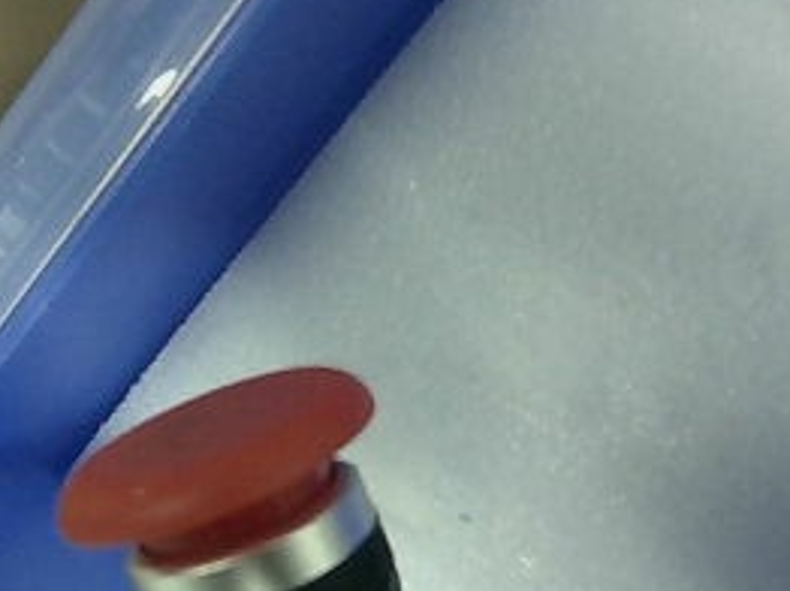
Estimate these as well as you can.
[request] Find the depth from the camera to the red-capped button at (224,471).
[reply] approximately 0.148 metres
